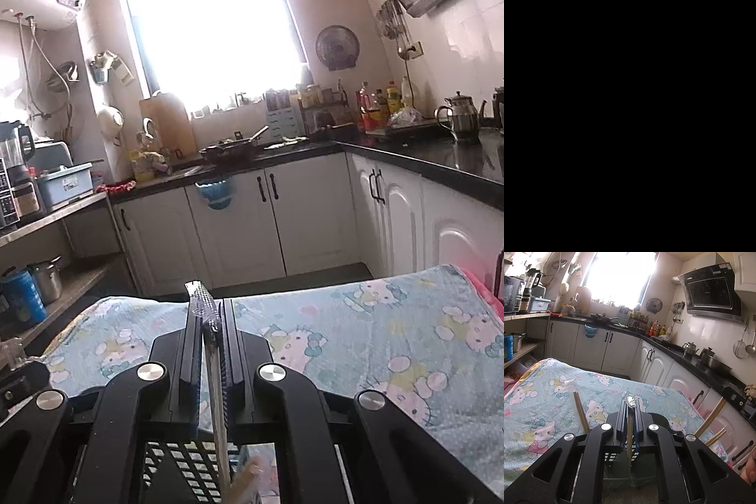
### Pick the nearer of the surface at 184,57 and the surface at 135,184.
surface at 135,184

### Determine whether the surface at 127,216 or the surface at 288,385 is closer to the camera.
surface at 288,385

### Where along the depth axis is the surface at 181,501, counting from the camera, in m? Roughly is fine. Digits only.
0.2

